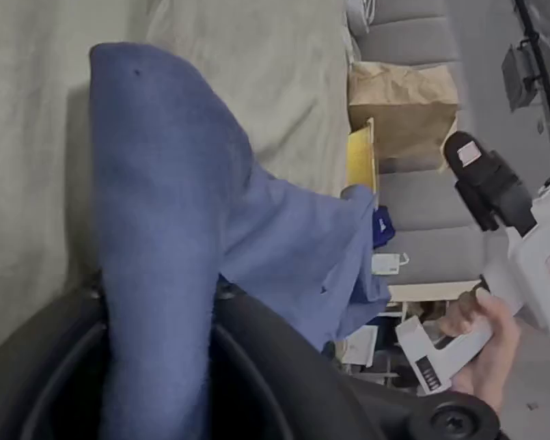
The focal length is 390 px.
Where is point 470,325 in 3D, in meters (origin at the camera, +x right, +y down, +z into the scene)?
(0.192, 0.112, 0.357)

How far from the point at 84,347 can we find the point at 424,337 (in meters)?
0.361

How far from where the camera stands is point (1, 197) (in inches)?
2.64

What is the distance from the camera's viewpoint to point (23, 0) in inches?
2.48

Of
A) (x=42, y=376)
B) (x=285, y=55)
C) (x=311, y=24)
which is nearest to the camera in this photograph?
(x=42, y=376)

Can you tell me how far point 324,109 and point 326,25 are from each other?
0.686 ft

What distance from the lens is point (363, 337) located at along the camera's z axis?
230.5 cm

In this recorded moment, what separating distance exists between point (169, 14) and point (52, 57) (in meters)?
0.066

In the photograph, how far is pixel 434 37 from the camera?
108.3cm

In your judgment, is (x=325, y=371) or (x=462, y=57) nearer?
(x=325, y=371)

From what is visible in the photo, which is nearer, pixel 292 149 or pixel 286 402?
pixel 286 402

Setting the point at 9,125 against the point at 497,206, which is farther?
the point at 497,206

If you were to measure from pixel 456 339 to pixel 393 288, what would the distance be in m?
0.707

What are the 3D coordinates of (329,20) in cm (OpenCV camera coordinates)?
(11.6, -35.1, 64.9)

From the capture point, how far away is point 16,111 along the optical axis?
0.068 metres

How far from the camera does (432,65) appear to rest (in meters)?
1.081

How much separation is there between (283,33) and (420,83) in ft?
1.928

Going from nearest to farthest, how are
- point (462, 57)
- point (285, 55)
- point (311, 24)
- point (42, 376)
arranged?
point (42, 376) → point (285, 55) → point (311, 24) → point (462, 57)

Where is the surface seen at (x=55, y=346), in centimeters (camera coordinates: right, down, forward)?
(-4.2, 2.9, 7.1)

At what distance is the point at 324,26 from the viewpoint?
0.589 m

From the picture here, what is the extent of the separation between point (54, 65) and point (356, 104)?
0.789 meters

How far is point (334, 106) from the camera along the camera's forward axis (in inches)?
23.95

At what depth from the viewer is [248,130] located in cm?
21.2
